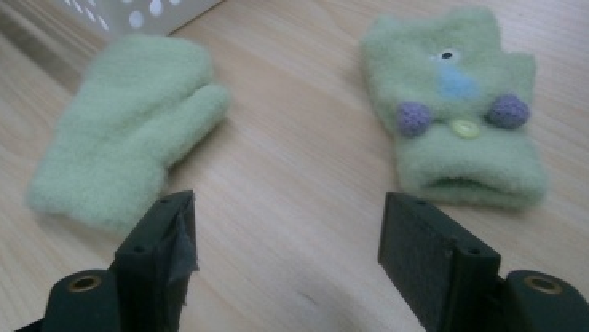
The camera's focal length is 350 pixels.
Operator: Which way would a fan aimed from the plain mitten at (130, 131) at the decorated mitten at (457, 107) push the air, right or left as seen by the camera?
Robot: Right
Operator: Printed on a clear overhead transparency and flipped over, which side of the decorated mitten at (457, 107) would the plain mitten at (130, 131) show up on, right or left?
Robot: Right
